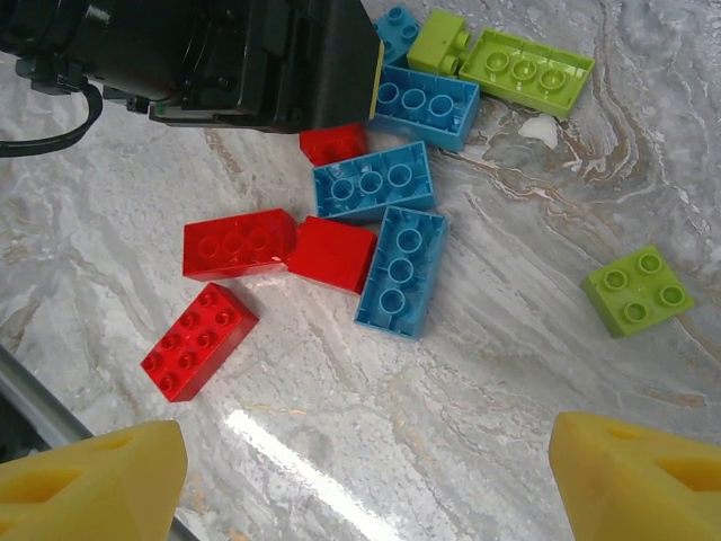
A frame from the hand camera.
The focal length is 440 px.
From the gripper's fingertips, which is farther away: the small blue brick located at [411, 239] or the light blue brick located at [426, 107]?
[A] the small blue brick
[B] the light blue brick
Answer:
B
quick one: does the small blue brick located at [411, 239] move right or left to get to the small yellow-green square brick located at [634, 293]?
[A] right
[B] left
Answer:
A
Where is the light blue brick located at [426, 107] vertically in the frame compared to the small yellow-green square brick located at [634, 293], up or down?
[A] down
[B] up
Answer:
B
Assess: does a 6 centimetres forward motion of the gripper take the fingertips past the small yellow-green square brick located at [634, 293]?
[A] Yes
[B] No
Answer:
B
